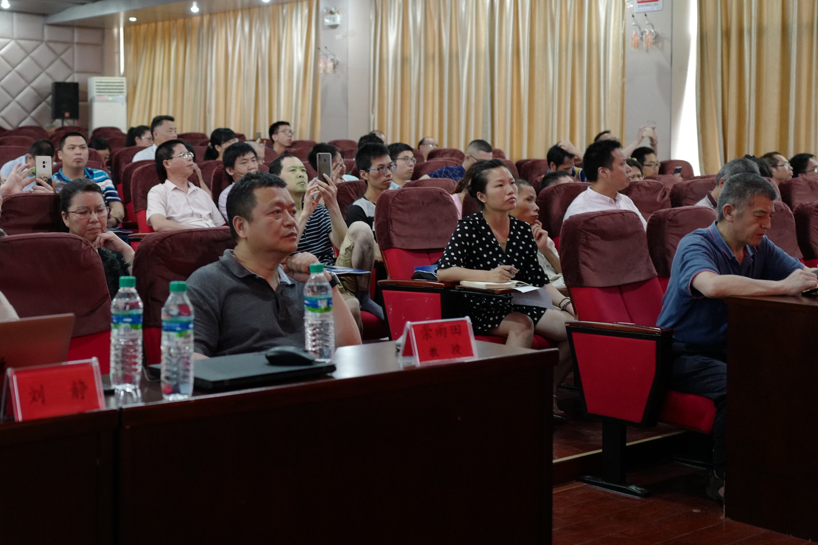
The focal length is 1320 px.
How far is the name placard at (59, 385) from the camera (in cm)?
242.4
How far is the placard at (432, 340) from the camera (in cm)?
306.2
